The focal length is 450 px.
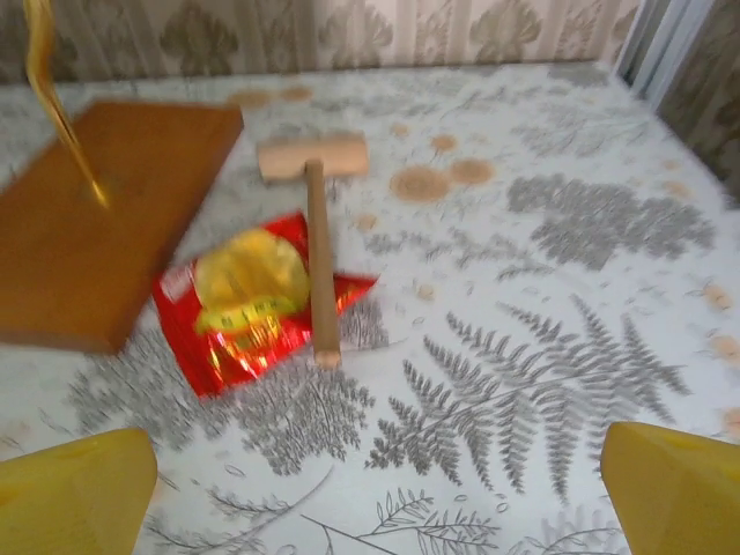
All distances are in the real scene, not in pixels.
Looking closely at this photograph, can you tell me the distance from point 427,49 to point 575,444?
37.5 centimetres

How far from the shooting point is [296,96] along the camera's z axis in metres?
0.392

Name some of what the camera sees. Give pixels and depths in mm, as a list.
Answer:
- small wooden mallet [315, 231]: 248 mm
- red-yellow packet [249, 301]: 221 mm

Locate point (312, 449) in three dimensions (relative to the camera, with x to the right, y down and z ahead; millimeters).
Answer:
(-27, 75, 197)

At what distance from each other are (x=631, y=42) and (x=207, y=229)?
0.430 meters

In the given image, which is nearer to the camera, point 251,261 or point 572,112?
point 251,261

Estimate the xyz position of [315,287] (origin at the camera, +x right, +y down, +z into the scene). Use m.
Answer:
(-0.028, 0.005, 0.220)

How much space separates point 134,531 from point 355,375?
0.454ft

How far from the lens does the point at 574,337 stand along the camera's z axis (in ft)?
0.773

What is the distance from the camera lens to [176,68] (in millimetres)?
418

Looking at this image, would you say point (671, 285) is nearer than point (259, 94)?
Yes

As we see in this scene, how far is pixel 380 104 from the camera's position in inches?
15.13

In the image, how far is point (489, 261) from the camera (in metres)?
0.269

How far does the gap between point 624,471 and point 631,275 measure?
20.8 centimetres

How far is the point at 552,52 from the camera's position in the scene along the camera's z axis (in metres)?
0.443

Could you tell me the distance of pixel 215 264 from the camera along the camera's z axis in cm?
23.4

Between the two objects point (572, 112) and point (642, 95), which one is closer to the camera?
point (572, 112)

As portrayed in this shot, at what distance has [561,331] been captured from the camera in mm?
238
